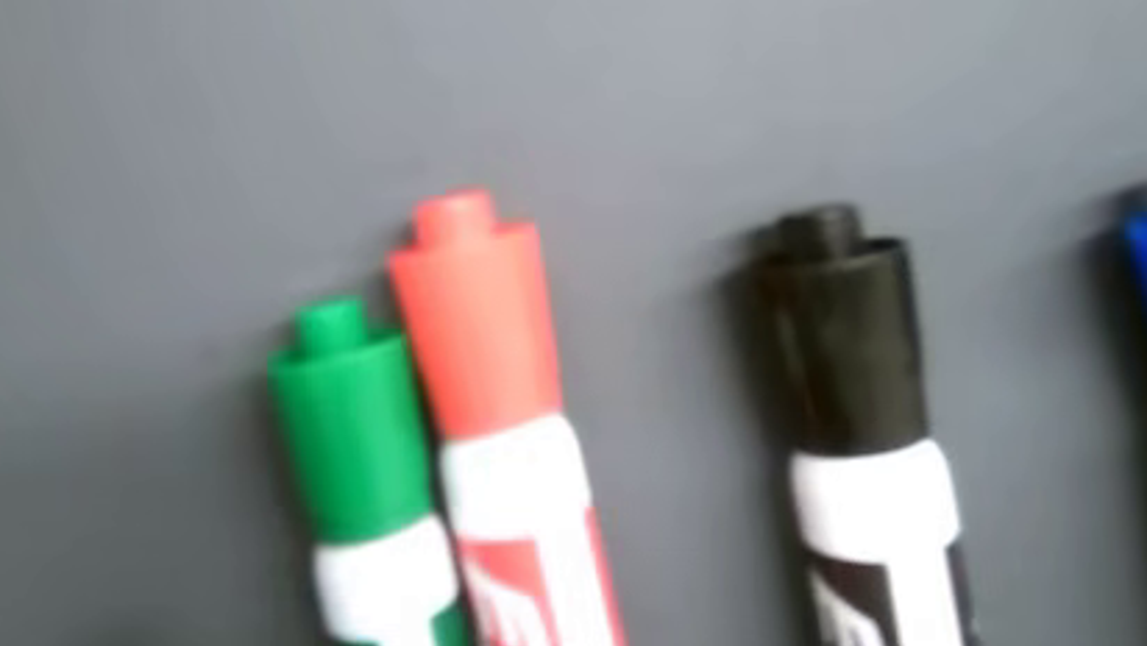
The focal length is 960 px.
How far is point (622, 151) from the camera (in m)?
0.14
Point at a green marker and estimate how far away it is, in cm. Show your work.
Location: (349, 410)
Endpoints: (322, 603), (455, 573)
Size in the image = √((455 - 322)² + (603 - 573)²) = 136 px
Actual size ≈ 1.7 cm
Distance = focal length × actual size / size in the image = 960 × 1.7 / 136 = 12.0 cm
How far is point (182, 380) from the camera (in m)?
0.15
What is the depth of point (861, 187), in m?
0.14
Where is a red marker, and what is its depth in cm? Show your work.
Location: (474, 293)
Endpoints: (454, 539), (592, 507)
Size in the image = √((592 - 454)² + (539 - 507)²) = 142 px
Actual size ≈ 1.8 cm
Distance = focal length × actual size / size in the image = 960 × 1.8 / 142 = 12.2 cm
